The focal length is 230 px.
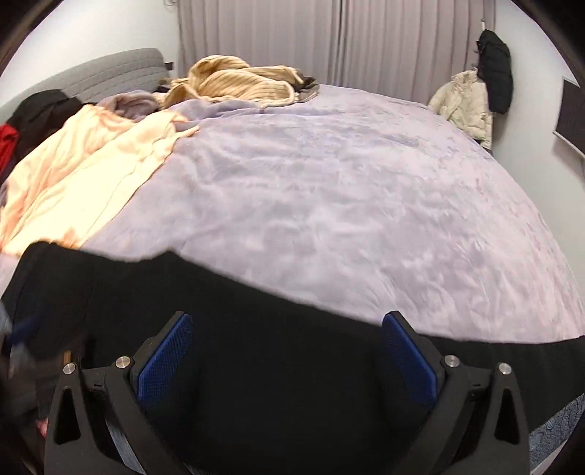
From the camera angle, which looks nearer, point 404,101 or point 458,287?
point 458,287

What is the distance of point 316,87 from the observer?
0.880 meters

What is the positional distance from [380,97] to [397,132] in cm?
79.6

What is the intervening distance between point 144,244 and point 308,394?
0.748 feet

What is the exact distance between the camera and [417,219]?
0.249 meters

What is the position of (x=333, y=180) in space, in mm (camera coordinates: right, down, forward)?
(69, -100, 311)

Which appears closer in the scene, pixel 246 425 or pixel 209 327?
pixel 246 425

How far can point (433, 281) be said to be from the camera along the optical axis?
0.600 ft

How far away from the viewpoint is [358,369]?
0.423 feet

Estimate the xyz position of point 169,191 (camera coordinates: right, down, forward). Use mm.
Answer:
(-178, -88, 301)

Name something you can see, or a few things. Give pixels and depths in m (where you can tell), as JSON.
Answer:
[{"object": "grey headboard", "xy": [102, 73]}, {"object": "pants", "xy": [274, 347], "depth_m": 0.139}, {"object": "beige striped sweater", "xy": [238, 84], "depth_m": 0.667}]

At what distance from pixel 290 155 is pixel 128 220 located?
11.08 inches

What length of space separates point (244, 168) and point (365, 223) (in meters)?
0.212

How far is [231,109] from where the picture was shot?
600mm

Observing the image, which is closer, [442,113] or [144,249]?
[144,249]

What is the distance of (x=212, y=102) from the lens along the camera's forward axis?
2.036 feet

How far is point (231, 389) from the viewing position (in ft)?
0.391

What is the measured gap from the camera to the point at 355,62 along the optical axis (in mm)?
1207
